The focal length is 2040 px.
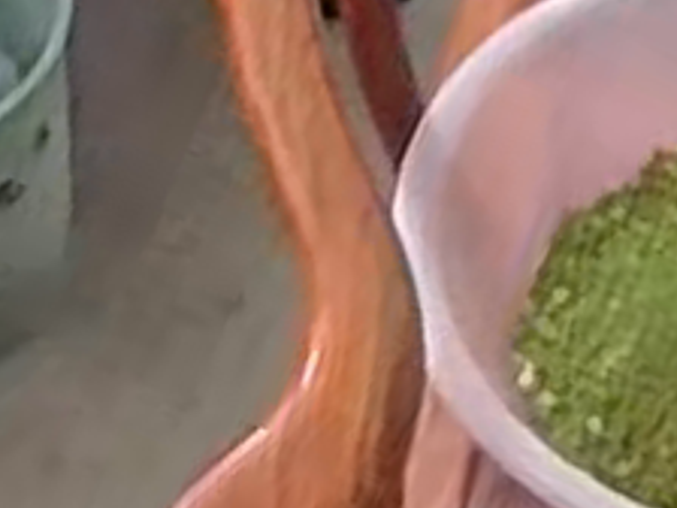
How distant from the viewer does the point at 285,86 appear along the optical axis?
616mm

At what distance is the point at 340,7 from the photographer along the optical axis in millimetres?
813

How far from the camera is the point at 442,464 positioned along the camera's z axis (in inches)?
32.20

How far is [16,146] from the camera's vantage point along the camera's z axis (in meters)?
1.22

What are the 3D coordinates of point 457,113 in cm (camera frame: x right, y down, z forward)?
(4.8, -5.7, 82.5)

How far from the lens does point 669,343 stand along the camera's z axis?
844 millimetres

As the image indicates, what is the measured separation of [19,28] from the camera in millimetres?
1299

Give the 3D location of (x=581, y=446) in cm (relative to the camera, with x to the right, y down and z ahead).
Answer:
(9.8, 7.7, 82.4)

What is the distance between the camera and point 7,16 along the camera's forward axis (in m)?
1.30

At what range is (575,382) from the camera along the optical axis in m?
0.84

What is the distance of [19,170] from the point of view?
1.23m

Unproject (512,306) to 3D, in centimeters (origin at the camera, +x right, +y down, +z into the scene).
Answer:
(7.4, 2.3, 87.4)
